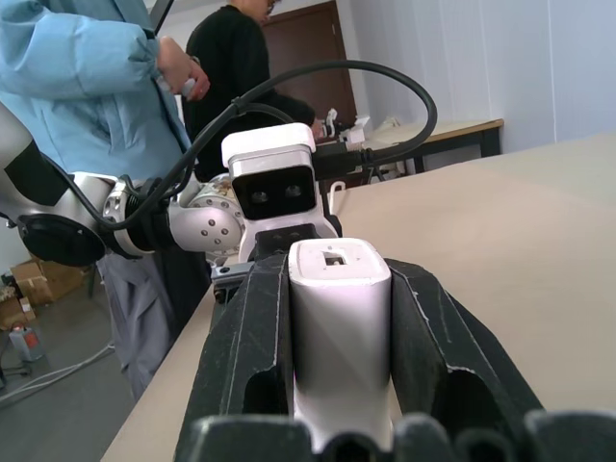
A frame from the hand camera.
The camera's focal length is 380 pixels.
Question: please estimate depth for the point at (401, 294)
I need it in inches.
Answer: ~3.0 in

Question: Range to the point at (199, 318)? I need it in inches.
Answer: ~13.3 in

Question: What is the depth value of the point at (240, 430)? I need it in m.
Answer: ~0.048 m

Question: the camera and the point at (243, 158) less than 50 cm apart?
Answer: Yes

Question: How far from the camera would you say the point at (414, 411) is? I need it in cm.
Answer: ~6.9 cm

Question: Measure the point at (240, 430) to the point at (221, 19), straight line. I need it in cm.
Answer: ~116.0 cm

